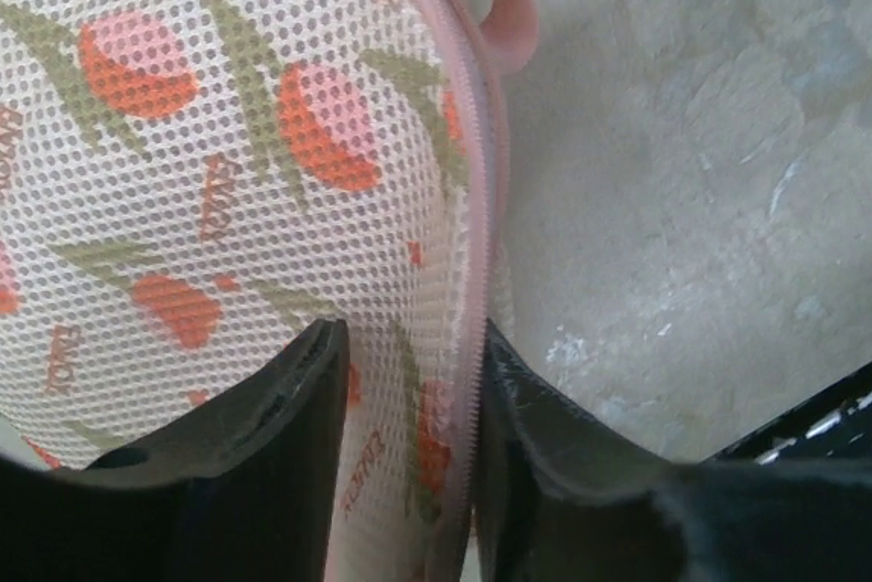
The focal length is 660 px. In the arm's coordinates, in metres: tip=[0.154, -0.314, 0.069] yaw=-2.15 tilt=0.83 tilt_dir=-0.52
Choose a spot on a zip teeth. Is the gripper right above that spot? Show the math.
Zip teeth: pixel (483, 186)
Spot straight below the gripper: (405, 329)
Offset right in the image ≈ 0.017 m
Offset up in the image ≈ 0.031 m
Image right, in the arm's axes = (cos(yaw), sin(yaw)) = (cos(-2.15), sin(-2.15)) = (-0.547, -0.837)
Image up, in the arm's axes = (-sin(yaw), cos(yaw)) = (0.837, -0.547)
Move = offset right × image right + offset up × image up = 0.017 × (-0.547, -0.837) + 0.031 × (0.837, -0.547) = (0.017, -0.031) m
Target = tip + move = (0.154, -0.314) + (0.017, -0.031) = (0.171, -0.345) m
Distance to move = √(0.017² + (-0.031)²) = 0.035 m
Lined up (within 0.02 m)? 0.035 ≥ 0.02, so no
